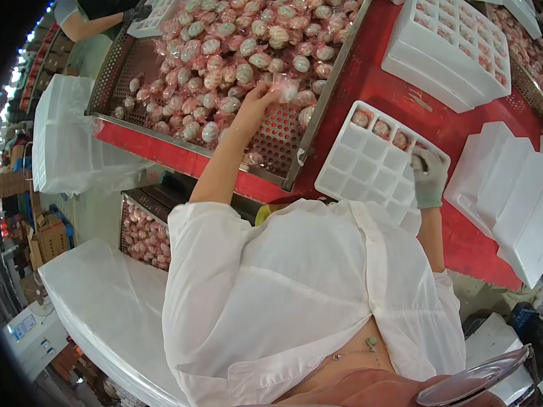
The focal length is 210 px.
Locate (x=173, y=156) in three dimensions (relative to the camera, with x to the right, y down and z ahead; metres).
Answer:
(-0.347, -0.161, 0.665)

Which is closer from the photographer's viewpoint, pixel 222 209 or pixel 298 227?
pixel 298 227

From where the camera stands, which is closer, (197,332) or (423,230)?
(197,332)

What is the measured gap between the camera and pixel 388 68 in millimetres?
446

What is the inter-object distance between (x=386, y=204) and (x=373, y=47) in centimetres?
49.7

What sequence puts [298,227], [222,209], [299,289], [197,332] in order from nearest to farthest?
1. [197,332]
2. [299,289]
3. [298,227]
4. [222,209]

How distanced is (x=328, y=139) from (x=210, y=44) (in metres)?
0.447

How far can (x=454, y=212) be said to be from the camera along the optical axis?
499mm

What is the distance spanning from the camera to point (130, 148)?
715mm

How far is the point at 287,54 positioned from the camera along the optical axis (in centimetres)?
51.1

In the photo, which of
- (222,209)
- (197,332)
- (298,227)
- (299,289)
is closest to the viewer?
(197,332)

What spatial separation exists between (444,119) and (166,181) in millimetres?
1603

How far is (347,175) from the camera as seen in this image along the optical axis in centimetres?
48.7

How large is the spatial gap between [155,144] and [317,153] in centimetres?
58.4

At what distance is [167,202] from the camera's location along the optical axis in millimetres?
1153

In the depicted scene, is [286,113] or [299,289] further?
[286,113]

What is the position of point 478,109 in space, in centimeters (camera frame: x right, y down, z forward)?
(58.3, -28.6, 33.1)

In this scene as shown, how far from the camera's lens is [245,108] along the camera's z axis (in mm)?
377

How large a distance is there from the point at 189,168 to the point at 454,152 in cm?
86.1

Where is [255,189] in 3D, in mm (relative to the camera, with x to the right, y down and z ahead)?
(-48, -43, 639)

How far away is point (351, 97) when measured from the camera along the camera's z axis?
51.0cm

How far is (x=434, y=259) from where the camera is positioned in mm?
317

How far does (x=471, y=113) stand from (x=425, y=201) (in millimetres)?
403
